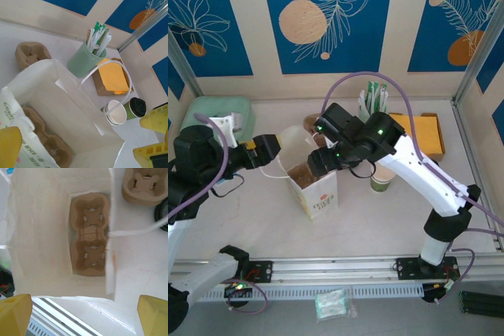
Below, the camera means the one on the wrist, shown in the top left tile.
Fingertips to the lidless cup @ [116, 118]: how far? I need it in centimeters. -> The lidless cup @ [116, 118] is 42.5 centimeters away.
